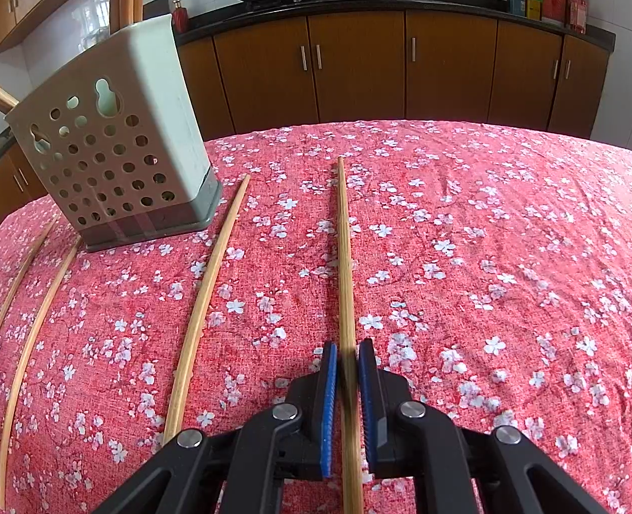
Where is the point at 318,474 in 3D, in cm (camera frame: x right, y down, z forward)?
(-0.1, 5.0, 5.9)

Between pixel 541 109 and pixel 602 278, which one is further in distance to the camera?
pixel 541 109

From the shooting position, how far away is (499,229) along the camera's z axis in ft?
0.560

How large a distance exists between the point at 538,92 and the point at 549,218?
1.475 metres

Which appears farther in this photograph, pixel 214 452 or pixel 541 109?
pixel 541 109

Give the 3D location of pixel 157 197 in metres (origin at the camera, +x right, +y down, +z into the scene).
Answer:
(-0.106, -0.041, 0.186)

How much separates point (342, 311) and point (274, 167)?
0.504ft

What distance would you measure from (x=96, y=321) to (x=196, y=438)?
0.154 m

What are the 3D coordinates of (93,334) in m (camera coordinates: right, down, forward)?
(-0.144, 0.046, 0.157)

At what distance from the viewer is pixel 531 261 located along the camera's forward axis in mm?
150

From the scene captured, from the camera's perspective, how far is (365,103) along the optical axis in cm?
121.4

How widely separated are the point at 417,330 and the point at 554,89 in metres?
1.670

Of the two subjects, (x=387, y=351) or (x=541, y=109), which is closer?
(x=387, y=351)

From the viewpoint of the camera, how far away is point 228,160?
273 millimetres

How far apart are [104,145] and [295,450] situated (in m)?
0.194

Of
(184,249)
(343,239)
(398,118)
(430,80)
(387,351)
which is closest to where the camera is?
(387,351)

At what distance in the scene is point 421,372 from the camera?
11.9 centimetres

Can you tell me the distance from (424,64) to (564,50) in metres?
0.749

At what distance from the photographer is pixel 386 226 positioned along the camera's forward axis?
183mm

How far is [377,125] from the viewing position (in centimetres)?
28.4

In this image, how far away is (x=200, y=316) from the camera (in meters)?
0.150

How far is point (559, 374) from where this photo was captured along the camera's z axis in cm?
10.2

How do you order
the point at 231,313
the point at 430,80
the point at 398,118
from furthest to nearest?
the point at 398,118, the point at 430,80, the point at 231,313
